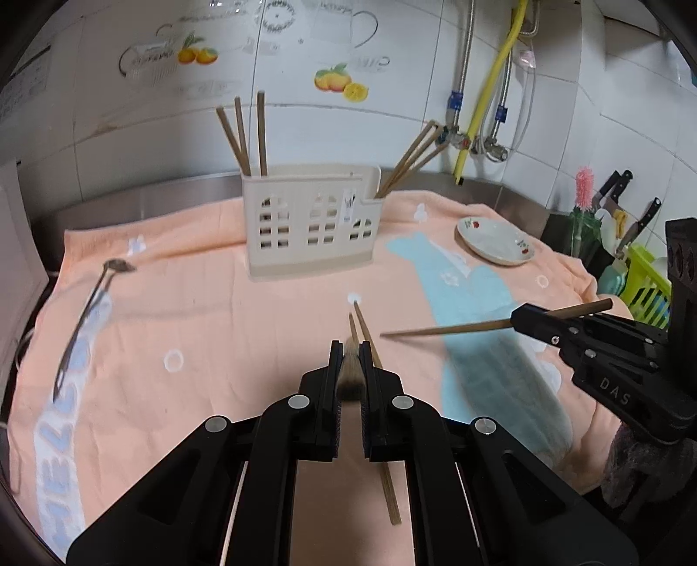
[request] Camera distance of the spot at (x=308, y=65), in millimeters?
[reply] Approx. 321 millimeters.
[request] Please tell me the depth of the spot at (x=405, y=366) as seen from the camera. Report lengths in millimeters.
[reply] Approx. 270 millimeters.
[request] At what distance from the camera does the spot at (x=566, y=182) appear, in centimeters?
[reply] Approx. 50.0 centimeters.
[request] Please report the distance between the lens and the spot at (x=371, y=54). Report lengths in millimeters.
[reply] Approx. 339 millimeters.
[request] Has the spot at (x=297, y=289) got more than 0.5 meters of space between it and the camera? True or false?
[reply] False.
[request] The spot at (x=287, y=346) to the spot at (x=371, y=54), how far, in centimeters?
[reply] Approx. 47.6 centimeters.
